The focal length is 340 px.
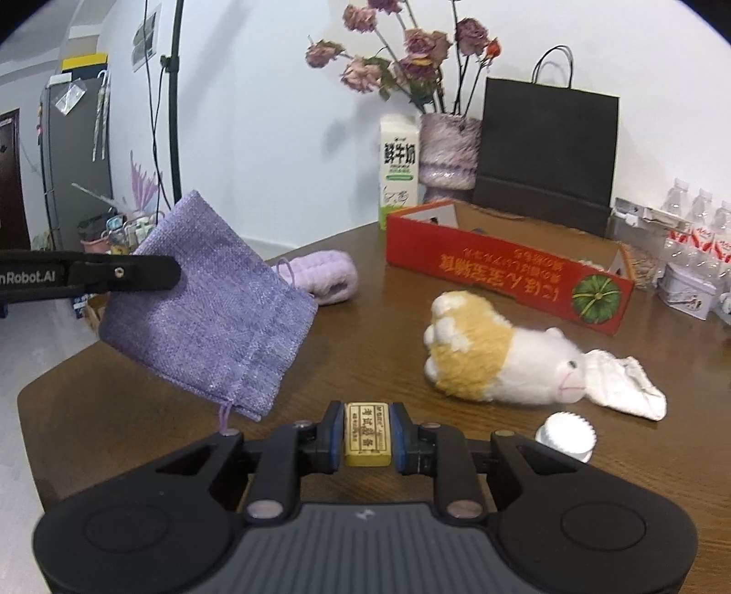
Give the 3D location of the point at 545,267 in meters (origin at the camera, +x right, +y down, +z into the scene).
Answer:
(0.198, -0.069, 0.336)

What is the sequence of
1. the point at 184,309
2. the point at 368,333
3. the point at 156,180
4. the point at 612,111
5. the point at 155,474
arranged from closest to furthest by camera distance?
the point at 155,474
the point at 184,309
the point at 368,333
the point at 612,111
the point at 156,180

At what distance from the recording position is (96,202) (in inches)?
66.93

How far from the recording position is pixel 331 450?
9.1cm

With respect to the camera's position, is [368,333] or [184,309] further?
[368,333]

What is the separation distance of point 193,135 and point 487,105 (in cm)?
117.0

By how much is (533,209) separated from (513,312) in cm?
28.1

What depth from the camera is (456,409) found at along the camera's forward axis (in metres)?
0.226

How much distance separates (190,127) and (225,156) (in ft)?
1.000

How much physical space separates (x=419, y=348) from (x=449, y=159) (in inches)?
17.02

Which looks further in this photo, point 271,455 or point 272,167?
point 272,167

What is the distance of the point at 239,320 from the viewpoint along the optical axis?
0.193m

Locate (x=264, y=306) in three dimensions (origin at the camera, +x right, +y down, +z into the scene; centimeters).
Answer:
(-6.4, -1.4, 20.4)

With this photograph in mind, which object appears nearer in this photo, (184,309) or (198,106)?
(184,309)

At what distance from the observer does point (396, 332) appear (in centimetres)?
31.4

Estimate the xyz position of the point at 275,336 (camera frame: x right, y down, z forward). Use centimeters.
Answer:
(-5.8, 0.5, 20.8)

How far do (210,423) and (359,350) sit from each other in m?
0.137

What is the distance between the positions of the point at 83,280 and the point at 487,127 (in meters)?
0.623

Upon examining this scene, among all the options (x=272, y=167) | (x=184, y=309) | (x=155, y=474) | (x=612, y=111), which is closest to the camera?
(x=155, y=474)

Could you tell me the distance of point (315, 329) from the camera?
0.315 metres

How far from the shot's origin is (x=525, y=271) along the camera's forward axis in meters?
0.354

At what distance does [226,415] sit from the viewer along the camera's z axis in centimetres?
20.9

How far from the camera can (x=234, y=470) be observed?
0.076 m
